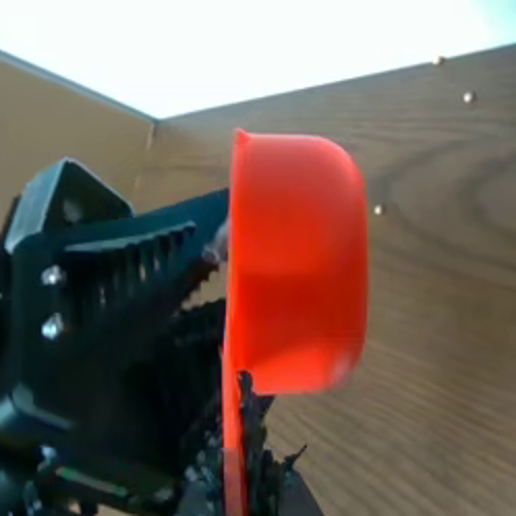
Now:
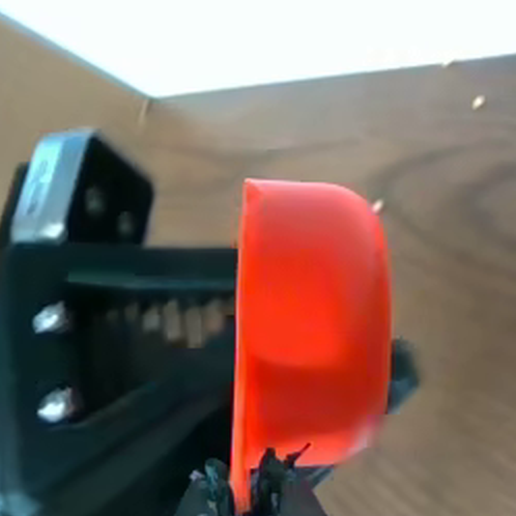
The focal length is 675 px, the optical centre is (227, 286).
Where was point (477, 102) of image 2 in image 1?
[467, 98]
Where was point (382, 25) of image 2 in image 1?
[366, 32]
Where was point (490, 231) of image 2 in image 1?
[486, 223]
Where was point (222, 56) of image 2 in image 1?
[218, 76]
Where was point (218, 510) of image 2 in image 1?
on the gripper
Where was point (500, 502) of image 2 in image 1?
out of view
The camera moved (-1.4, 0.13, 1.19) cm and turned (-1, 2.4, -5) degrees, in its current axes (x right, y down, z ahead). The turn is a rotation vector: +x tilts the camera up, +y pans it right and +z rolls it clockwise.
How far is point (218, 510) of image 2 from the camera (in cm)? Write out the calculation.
Same point in image 1: it moves with the camera, so can't triangulate
Estimated depth: about 8.8 cm
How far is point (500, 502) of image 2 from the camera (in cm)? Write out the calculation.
Same point in image 1: out of view, so can't triangulate
Estimated depth: about 34.3 cm
